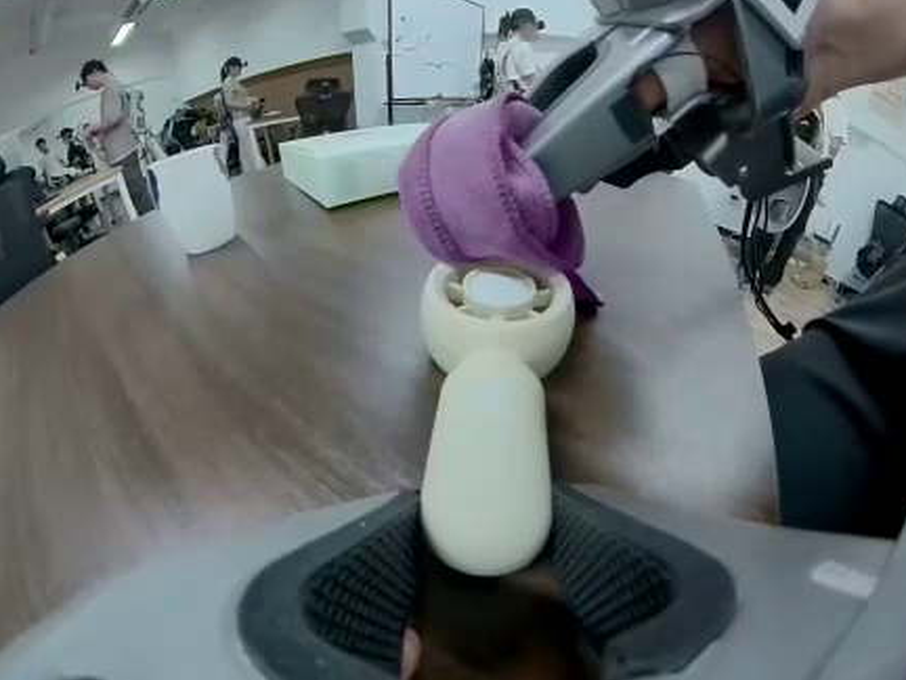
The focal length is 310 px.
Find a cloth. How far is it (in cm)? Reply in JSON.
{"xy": [487, 196], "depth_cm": 11.5}
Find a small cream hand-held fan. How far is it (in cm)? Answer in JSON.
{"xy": [491, 372], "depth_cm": 10.7}
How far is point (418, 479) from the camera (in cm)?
11.4
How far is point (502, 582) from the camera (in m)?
0.089
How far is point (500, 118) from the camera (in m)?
0.108
